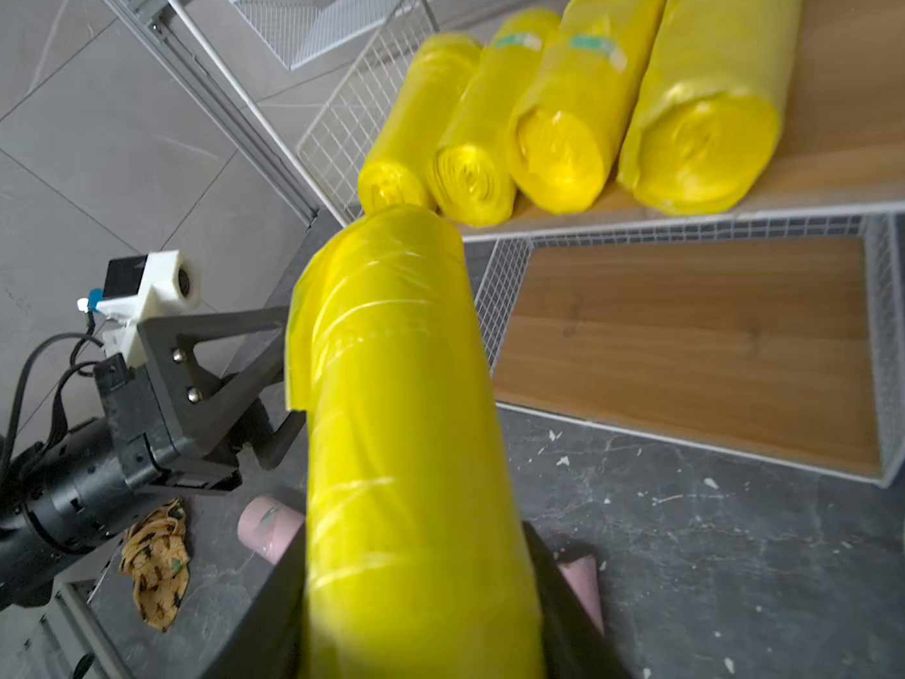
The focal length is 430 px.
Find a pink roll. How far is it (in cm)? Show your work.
Pixel: (268, 524)
Edge pixels: (252, 550), (281, 504)
Apparent span = √((281 − 252)² + (550 − 504)²) = 54 px
Actual span ≈ 5.8 cm
Distance from the camera = focal length × actual span ÷ apparent span = 430 × 5.8 ÷ 54 = 46.2 cm
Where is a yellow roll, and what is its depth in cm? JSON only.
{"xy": [707, 117], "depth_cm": 15.8}
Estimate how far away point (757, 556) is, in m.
0.295
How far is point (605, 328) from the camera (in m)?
0.427
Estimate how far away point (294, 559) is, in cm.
7.7
